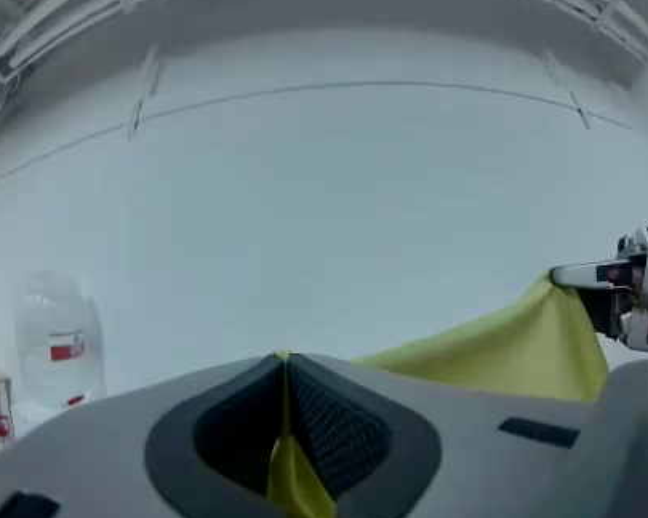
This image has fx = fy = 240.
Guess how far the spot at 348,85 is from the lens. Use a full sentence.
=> Measured from the camera, the spot at 348,85 is 0.889 m away.
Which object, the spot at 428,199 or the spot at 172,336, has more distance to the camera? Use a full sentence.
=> In this photo, of the spot at 428,199 and the spot at 172,336, the more distant one is the spot at 428,199.
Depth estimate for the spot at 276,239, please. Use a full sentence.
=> The photo places the spot at 276,239 at a depth of 0.781 m.
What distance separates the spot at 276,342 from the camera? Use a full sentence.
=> The spot at 276,342 lies at roughly 0.731 m from the camera.
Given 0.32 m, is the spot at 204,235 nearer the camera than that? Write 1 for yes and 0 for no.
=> 0
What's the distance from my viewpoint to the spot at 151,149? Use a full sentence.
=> The distance between the lens and the spot at 151,149 is 0.814 m.
